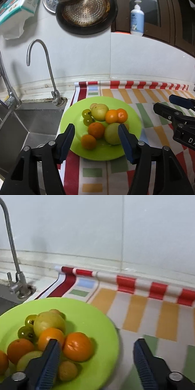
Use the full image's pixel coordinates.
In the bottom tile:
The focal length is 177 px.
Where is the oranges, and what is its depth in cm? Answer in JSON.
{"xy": [78, 345], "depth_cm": 22.1}
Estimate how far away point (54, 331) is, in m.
0.22
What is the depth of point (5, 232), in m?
0.46
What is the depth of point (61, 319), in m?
0.26
